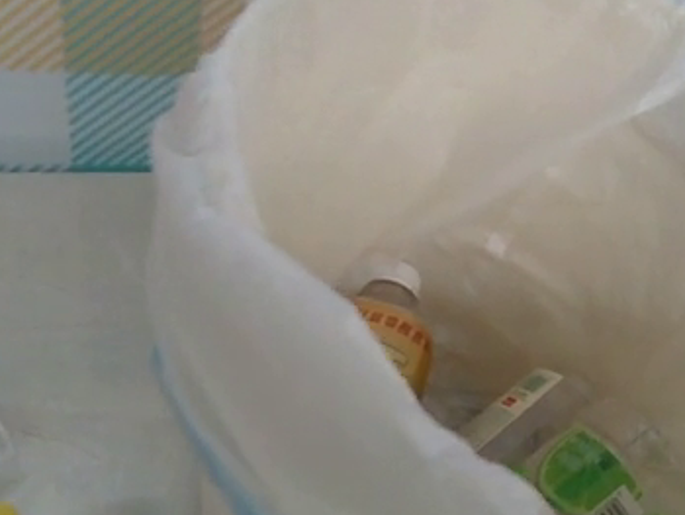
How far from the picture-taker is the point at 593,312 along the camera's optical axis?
423mm

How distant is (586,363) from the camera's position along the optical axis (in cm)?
43.8

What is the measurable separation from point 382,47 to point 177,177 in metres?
0.165

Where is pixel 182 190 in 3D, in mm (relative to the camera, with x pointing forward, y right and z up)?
(192, -39, 16)

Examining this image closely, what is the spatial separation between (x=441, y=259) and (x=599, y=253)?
0.089 metres

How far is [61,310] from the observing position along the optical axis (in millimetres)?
512

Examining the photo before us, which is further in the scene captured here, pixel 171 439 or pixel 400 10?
pixel 171 439

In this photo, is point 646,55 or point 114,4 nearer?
point 646,55

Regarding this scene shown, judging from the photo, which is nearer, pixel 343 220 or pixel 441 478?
pixel 441 478

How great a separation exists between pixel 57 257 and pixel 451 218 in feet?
0.921

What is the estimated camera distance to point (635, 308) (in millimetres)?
401

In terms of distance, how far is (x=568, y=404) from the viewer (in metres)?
0.397

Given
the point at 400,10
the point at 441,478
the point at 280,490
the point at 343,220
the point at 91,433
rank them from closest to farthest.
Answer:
the point at 441,478
the point at 280,490
the point at 400,10
the point at 343,220
the point at 91,433

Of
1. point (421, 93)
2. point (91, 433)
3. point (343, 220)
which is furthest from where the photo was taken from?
point (91, 433)

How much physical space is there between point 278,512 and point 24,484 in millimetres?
285

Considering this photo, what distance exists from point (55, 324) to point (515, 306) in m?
0.291

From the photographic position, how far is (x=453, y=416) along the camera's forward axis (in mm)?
492

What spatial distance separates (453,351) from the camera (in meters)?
0.501

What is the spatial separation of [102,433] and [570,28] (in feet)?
1.130

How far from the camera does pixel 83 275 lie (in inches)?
20.97

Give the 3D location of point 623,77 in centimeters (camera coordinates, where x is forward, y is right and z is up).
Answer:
(34.2, 12.9, 8.3)

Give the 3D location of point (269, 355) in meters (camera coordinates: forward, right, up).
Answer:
(0.170, -0.016, -0.021)

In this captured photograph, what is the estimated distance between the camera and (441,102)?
0.367 meters
